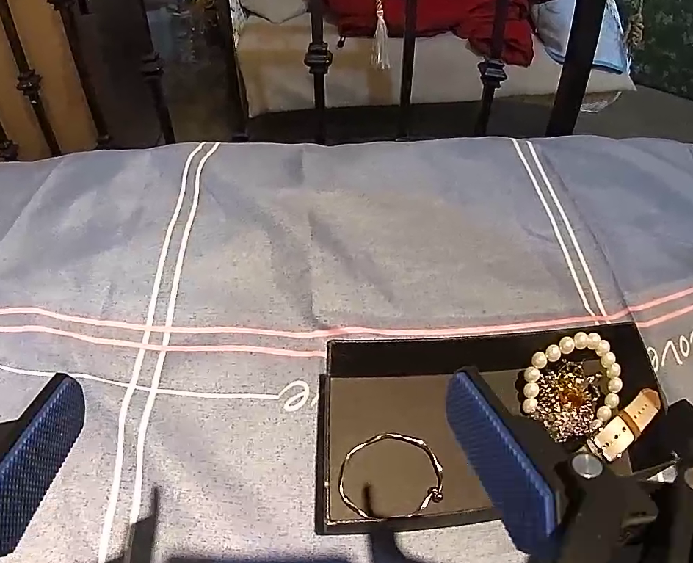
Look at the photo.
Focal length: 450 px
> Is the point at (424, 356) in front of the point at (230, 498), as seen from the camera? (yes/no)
No.
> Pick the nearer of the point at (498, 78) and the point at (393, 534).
The point at (393, 534), I think.
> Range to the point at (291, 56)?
92.8 centimetres, roughly.
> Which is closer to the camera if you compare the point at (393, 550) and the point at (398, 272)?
The point at (393, 550) is in front.
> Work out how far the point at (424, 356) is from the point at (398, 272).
I'd say 7.9 centimetres.
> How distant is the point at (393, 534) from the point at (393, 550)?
Close to 0.9 centimetres.
